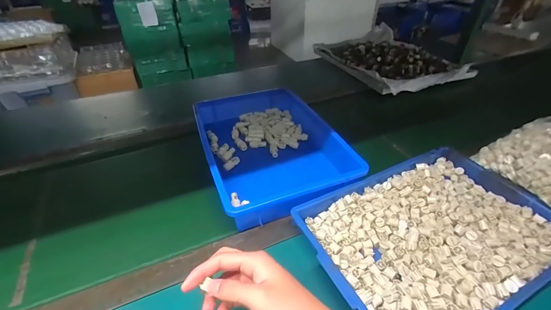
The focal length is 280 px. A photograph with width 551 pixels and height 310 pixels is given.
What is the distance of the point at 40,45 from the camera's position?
1.697 m

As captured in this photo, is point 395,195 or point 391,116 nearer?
point 395,195

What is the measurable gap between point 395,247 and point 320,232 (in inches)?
5.03

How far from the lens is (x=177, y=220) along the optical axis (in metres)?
0.664

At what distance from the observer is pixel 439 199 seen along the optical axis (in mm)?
537

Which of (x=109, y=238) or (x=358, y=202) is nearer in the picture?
(x=358, y=202)

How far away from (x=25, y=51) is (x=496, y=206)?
236.4 cm

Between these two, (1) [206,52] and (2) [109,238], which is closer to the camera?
(2) [109,238]

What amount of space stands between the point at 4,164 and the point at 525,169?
2.498 meters

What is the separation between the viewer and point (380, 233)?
49.4 cm

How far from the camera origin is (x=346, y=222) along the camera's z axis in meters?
0.501

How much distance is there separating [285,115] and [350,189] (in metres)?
0.349

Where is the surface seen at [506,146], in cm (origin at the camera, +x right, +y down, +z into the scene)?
(47.6, -1.7, 57.0)

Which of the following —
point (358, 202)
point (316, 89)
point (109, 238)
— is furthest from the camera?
point (316, 89)

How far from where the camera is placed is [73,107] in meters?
1.913

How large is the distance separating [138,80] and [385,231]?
2079mm

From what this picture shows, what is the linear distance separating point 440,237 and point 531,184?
0.715 ft

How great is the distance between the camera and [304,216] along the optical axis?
515mm

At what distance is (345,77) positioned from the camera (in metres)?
1.075

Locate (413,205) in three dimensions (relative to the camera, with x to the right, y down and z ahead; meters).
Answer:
(0.264, 0.097, 0.531)

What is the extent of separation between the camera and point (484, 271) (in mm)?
404

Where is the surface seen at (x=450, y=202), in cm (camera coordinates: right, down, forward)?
(33.9, 9.2, 53.7)

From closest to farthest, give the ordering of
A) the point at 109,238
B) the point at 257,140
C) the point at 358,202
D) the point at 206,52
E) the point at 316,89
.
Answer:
the point at 358,202
the point at 109,238
the point at 257,140
the point at 316,89
the point at 206,52
